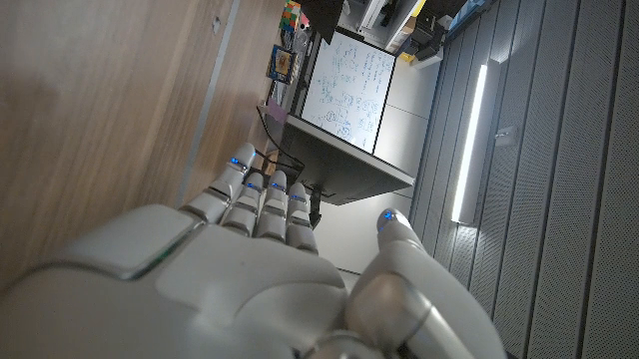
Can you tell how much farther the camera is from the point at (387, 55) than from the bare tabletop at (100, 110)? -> 199.8 centimeters
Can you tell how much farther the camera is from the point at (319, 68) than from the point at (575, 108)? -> 78.3 centimeters
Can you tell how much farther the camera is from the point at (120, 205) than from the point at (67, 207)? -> 4.1 centimeters
